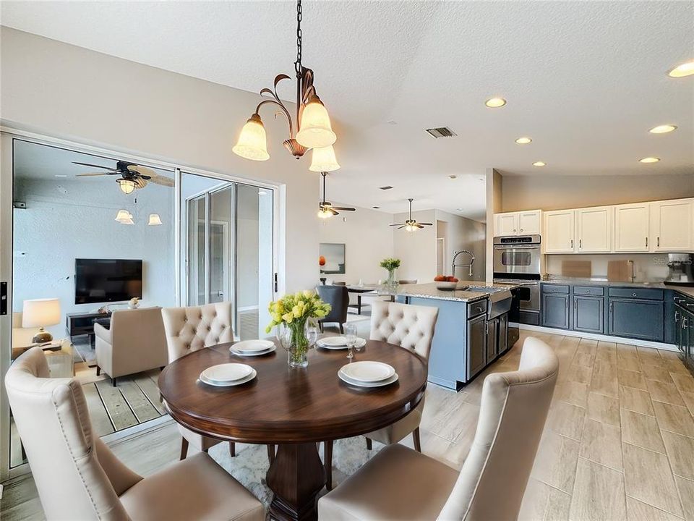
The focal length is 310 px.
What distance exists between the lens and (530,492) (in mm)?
1779

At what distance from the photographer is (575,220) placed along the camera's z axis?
5.30 m

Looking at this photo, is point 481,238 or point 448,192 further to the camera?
point 481,238

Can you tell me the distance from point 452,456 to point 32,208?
3.26m

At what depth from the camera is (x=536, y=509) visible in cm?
166

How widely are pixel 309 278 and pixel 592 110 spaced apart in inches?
131

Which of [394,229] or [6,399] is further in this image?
[394,229]

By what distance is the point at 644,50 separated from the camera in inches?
82.3

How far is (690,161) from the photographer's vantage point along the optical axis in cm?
417

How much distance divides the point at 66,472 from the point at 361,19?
254cm

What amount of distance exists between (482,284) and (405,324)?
2964mm

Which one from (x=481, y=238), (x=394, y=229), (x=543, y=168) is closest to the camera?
(x=543, y=168)

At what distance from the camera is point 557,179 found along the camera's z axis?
5.71 meters

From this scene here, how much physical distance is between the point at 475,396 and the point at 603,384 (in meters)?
1.46

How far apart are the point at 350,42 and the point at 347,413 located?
2373 mm

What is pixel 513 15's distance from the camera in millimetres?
1894

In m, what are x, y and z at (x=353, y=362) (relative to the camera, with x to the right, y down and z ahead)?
(0.04, 0.54, 1.64)

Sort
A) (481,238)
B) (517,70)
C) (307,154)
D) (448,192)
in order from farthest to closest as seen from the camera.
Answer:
1. (481,238)
2. (448,192)
3. (307,154)
4. (517,70)

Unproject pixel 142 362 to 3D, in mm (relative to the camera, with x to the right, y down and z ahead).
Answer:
(-2032, 1007, 3057)

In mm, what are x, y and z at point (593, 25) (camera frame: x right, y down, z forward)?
(1532, -1460, 1919)

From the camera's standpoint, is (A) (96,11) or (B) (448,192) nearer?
(A) (96,11)

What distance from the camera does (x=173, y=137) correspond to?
8.29 feet

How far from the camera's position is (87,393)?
104 inches
